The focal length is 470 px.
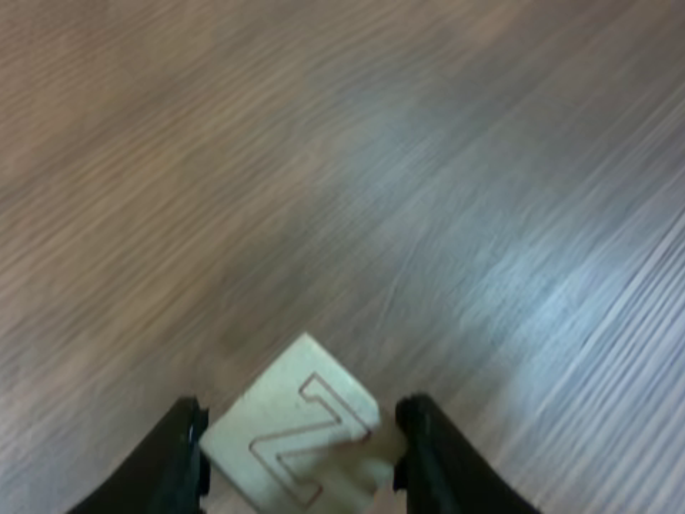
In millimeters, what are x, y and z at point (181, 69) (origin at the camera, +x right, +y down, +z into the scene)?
(-49, -57, 138)

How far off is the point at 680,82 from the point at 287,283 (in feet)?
0.70

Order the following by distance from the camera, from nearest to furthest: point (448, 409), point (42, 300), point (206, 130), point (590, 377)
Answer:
point (42, 300) < point (206, 130) < point (448, 409) < point (590, 377)

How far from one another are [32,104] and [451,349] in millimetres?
154

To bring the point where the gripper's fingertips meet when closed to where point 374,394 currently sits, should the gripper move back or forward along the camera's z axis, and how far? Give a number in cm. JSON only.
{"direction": "forward", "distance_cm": 6.2}

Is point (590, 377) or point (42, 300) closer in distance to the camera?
point (42, 300)

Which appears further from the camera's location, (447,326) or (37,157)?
(447,326)

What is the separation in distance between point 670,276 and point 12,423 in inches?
10.21

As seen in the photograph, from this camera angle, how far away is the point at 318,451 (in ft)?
0.30

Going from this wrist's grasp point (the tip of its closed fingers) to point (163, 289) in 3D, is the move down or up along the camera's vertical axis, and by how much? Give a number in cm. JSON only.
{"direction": "up", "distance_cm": 2.5}

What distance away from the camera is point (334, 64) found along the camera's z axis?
0.16 m

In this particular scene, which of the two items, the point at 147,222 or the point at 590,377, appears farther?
the point at 590,377

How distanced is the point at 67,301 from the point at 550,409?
0.18 meters

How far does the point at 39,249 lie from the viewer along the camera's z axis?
0.392 feet

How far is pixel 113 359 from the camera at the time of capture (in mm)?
125

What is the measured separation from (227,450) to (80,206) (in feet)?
0.27

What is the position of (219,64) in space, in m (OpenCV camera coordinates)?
(-0.039, -0.060, 0.142)

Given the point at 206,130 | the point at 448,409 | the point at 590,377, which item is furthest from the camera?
the point at 590,377

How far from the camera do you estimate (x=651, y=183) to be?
0.22 metres

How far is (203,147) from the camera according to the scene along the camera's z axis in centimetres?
13.9

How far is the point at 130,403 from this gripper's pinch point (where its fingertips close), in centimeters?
6.1

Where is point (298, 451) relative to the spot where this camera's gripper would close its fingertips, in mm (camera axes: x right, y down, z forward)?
(0, 4, -4)

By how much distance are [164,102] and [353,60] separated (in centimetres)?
6.6

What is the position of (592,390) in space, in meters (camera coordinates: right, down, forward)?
(0.102, 0.055, 0.197)

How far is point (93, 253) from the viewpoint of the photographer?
0.409 feet

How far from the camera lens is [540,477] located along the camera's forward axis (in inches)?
7.22

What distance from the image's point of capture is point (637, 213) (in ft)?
0.70
